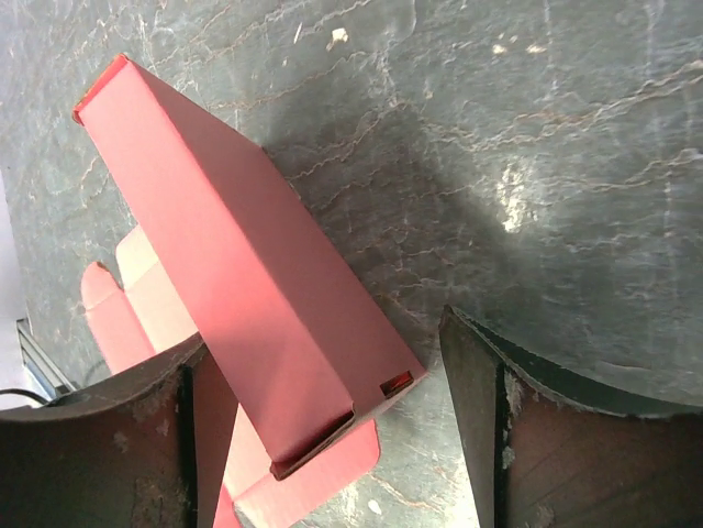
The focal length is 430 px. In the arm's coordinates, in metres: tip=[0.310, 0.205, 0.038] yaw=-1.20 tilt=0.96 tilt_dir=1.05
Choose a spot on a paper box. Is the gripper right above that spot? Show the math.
Paper box: at (311, 356)
Where the gripper would land: (369, 307)
Gap right in the picture ≈ 0.028 m (measured parallel to the ground, though from here the point appears left of the landing spot)
Gap up in the picture ≈ 0.008 m (measured parallel to the ground, though from here the point appears below the landing spot)
Picture right, in the arm's axes = (cos(yaw), sin(yaw)) = (cos(-1.20), sin(-1.20)) = (0.362, -0.932)
Picture up, in the arm's axes = (-sin(yaw), cos(yaw)) = (0.932, 0.362)
Move = gap right × picture right + gap up × picture up = 0.028 × (0.362, -0.932) + 0.008 × (0.932, 0.362) = (0.018, -0.023) m
Target = tip + move = (0.310, 0.205) + (0.018, -0.023) = (0.328, 0.182) m
Length of the move = √(0.018² + (-0.023)²) = 0.029 m
Lined up (within 0.02 m)? 0.029 ≥ 0.02, so no
